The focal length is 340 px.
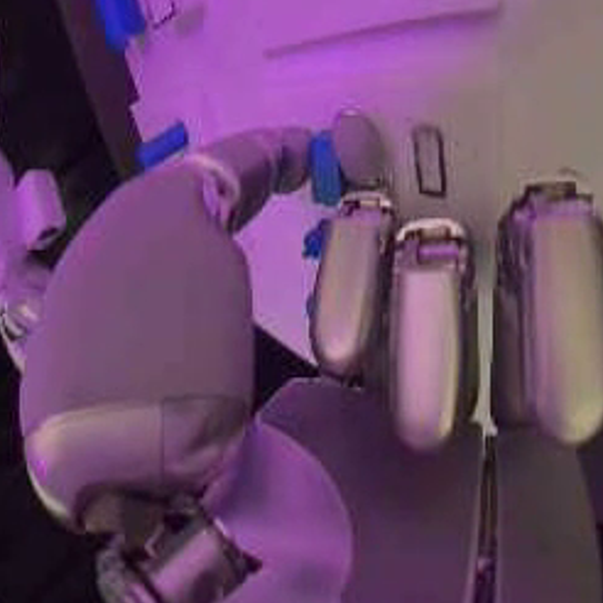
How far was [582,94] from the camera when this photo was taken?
6.7 cm

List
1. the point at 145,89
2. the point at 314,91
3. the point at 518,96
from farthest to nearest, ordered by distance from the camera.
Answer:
the point at 145,89
the point at 314,91
the point at 518,96

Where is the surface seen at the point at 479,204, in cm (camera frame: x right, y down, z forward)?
(6.5, -2.6, 11.0)

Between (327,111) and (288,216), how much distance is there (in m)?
0.075

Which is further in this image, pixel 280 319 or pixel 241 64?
pixel 280 319

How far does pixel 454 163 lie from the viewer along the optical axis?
10.7 cm

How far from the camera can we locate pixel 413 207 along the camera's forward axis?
0.130 meters

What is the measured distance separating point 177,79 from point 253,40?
0.336ft

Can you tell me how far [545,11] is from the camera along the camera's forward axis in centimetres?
6.1

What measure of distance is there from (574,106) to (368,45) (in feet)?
0.241

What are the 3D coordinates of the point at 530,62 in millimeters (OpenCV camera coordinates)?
(68, -51, 72)

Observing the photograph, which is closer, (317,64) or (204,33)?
(317,64)

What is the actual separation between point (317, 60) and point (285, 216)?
0.299 ft

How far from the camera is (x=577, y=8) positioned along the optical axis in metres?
0.055

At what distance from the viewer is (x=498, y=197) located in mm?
103

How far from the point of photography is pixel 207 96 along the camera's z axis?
0.193 meters

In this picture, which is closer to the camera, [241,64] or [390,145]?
[390,145]

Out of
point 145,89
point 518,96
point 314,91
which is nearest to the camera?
point 518,96

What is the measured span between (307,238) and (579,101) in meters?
0.133

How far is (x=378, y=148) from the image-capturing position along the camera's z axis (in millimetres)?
122

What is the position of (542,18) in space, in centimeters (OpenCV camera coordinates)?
(6.9, -5.8, 6.2)

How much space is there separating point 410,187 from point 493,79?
5.0 centimetres

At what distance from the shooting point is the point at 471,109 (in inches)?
3.62
